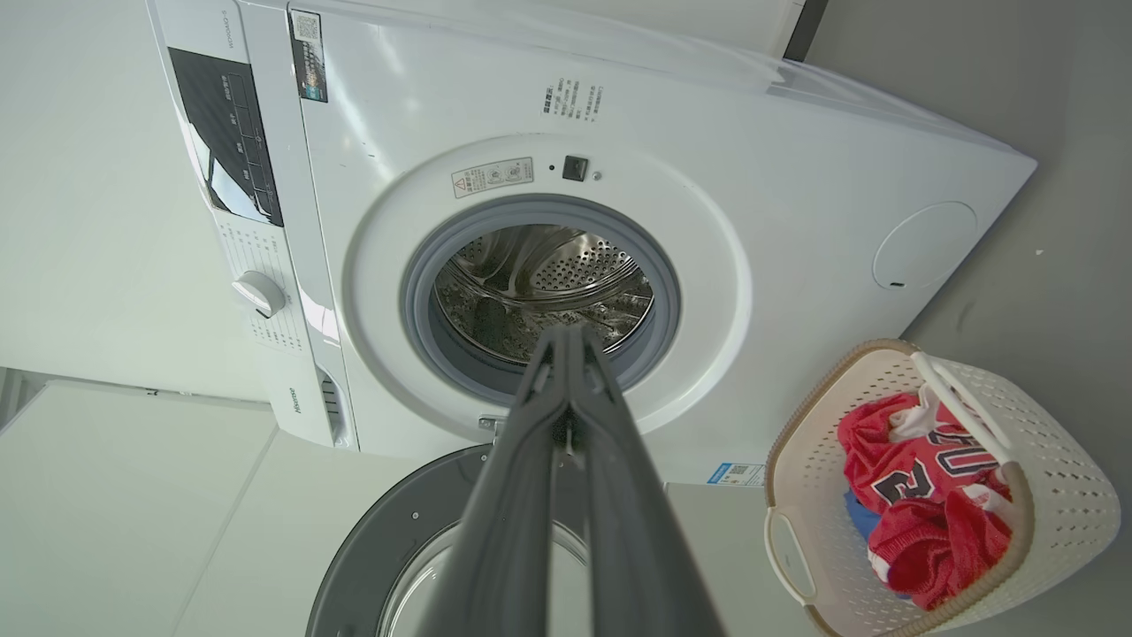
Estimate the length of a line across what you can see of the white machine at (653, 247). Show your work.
Physical size ≈ 82.2 cm
Edge pixels: (208, 208), (949, 273)
Size in pixels = √((949 - 208)² + (273 - 208)²) = 744 px
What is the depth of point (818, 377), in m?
0.593
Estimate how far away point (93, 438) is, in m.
1.300
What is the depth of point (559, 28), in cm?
47.2
